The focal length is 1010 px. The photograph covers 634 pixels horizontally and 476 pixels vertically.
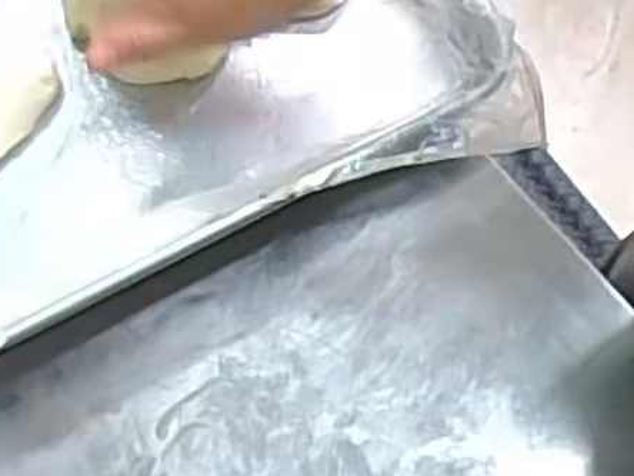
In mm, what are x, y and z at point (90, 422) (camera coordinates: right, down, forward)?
(-112, 91, 497)

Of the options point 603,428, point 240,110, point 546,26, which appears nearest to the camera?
point 603,428

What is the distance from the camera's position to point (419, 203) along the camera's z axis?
0.528m

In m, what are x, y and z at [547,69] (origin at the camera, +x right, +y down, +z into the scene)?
(0.345, -0.250, 1.518)

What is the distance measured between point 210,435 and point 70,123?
7.41 inches

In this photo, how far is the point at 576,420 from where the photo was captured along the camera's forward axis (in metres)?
0.481

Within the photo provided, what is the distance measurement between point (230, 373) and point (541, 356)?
6.09 inches

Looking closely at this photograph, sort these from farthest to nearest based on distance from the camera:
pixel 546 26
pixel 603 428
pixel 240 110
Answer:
1. pixel 546 26
2. pixel 240 110
3. pixel 603 428

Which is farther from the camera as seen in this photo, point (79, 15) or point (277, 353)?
point (79, 15)

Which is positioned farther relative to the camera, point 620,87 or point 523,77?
point 620,87

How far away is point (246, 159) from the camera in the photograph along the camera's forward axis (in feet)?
1.778

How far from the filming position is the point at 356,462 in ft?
1.575

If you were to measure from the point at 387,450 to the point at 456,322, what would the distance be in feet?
0.238

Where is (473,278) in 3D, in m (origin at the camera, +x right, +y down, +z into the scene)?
(0.079, 0.020, 0.506)

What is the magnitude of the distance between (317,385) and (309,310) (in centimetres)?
3.8

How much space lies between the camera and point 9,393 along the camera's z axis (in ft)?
1.662

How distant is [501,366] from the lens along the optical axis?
0.491 metres

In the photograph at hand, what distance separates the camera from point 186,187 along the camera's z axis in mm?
539

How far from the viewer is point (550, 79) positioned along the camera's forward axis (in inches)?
59.83

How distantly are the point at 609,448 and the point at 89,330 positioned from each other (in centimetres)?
26.5

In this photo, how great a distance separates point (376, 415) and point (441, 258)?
0.288ft

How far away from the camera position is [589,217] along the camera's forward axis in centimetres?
139.2

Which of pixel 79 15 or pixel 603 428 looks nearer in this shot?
pixel 603 428
